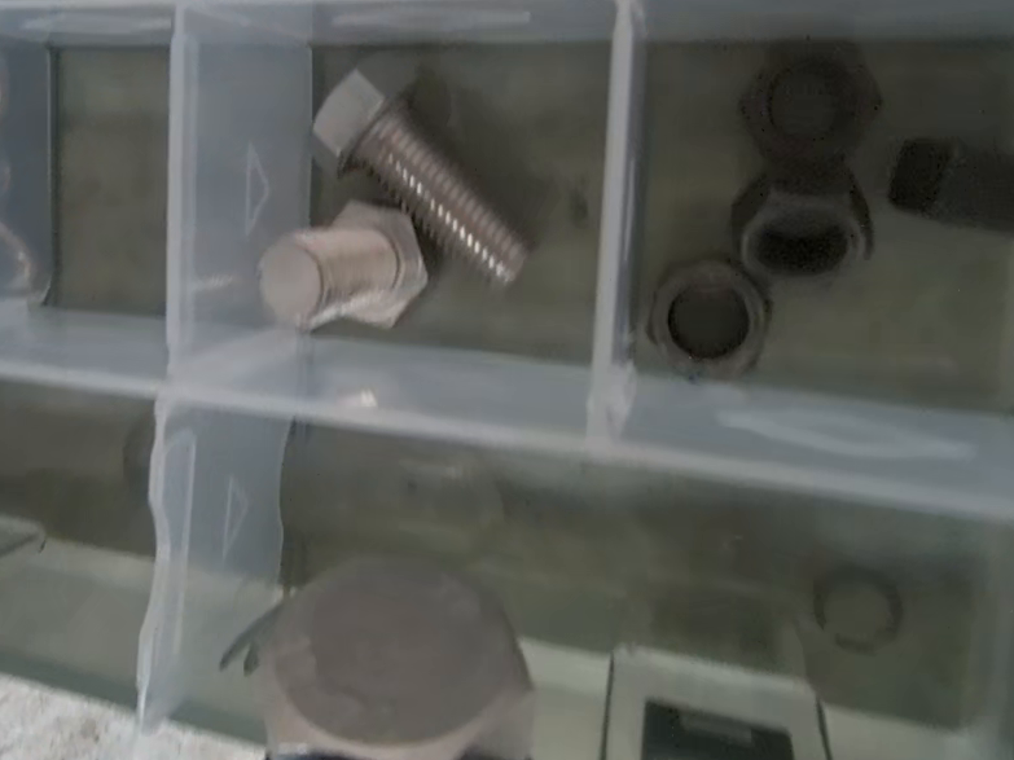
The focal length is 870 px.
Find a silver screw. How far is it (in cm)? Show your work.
Pixel: (367, 130)
Edge pixels: (343, 79), (464, 257)
Size in pixels = sqrt((464 - 343)**2 + (257 - 79)**2) = 215 px
Physical size ~ 4.1 cm
Distance = focal length * physical size / size in pixels = 870 * 4.1 / 215 = 16.6 cm
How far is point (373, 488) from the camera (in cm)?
20.2
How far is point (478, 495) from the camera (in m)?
0.195
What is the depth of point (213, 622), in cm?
17.9
